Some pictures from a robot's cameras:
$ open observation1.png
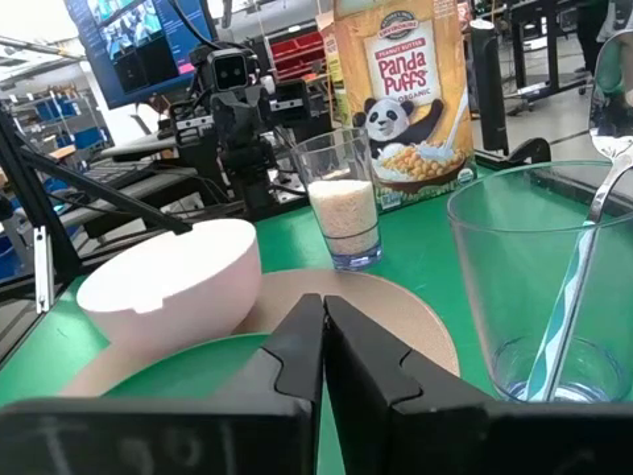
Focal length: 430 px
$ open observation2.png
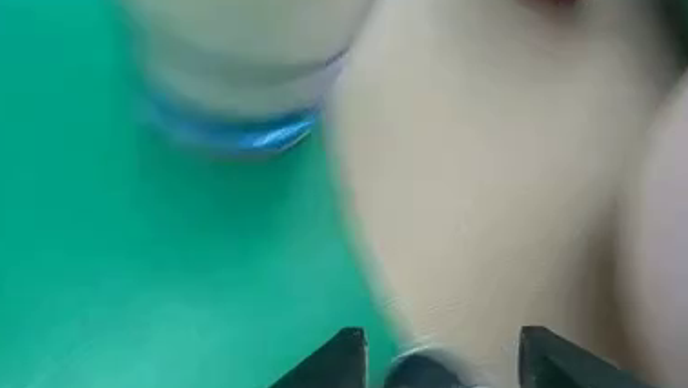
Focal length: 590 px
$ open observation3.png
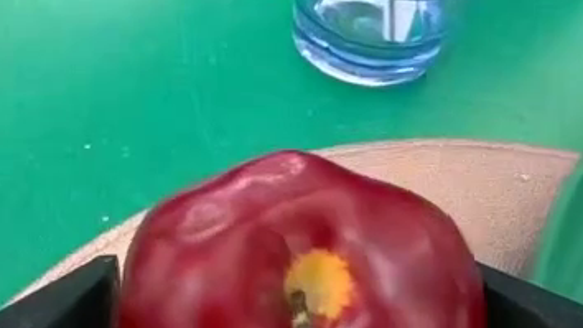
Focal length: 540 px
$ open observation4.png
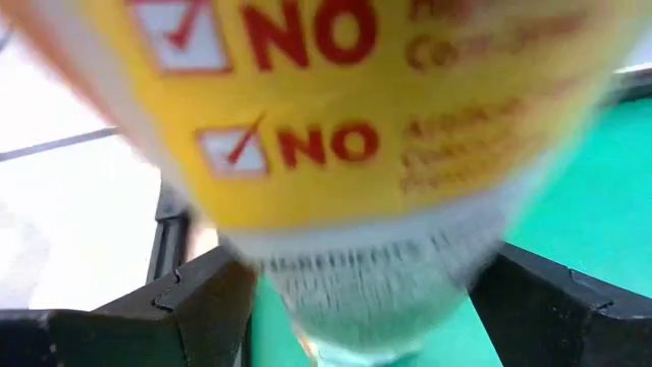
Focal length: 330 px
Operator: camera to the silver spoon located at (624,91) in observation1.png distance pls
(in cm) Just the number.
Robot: 19.1
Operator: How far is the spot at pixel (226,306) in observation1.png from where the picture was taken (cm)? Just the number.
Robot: 37.5
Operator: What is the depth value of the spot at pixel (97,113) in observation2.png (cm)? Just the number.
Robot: 18.9
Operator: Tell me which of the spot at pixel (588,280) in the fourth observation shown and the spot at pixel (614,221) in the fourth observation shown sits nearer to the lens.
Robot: spot at pixel (588,280) in the fourth observation shown
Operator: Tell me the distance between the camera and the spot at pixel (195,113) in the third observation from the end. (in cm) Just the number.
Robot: 16.8
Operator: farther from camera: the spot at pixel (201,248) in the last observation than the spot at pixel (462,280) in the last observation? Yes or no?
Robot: yes
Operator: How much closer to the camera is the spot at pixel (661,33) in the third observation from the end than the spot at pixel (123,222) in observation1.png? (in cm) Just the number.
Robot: 69.5
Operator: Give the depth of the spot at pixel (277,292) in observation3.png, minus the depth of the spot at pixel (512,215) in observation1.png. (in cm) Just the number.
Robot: -16.9
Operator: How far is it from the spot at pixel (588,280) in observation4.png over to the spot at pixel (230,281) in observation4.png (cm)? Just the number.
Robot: 7.9
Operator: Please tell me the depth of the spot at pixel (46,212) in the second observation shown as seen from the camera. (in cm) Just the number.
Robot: 17.0
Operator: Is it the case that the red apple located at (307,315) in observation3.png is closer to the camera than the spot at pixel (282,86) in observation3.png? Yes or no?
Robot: yes
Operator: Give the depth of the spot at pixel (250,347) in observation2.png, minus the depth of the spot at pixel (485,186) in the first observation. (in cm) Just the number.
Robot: -7.8
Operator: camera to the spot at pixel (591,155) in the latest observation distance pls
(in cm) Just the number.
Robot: 28.9
